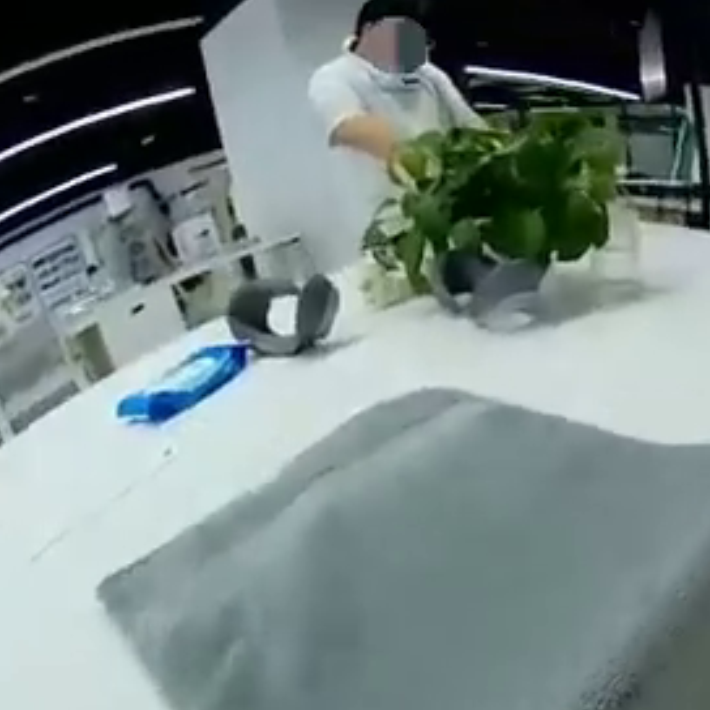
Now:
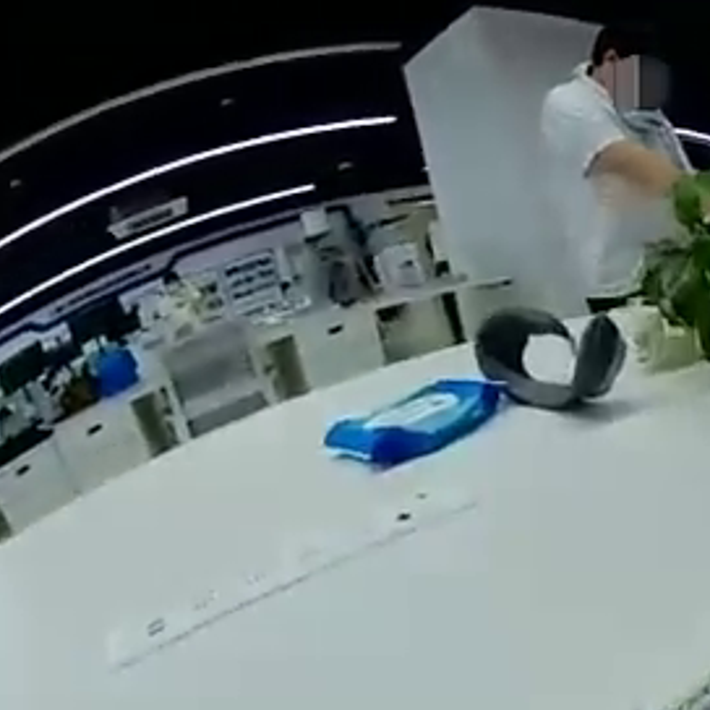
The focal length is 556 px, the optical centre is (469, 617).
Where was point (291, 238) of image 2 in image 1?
[94, 221]
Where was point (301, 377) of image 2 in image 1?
[107, 359]
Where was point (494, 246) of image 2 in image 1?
[281, 206]
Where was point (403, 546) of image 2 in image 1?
[169, 475]
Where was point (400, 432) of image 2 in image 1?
[168, 394]
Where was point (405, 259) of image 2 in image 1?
[202, 230]
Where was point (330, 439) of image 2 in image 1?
[121, 410]
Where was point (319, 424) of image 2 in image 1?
[115, 399]
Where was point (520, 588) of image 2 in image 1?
[235, 478]
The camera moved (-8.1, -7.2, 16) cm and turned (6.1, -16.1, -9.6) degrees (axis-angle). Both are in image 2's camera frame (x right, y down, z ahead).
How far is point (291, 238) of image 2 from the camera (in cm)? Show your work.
In image 1: (94, 221)
Lens distortion: too large to triangulate
Depth ≈ 479.8 cm
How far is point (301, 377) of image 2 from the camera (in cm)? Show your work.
In image 1: (107, 359)
Lens distortion: too large to triangulate
Depth ≈ 232.1 cm
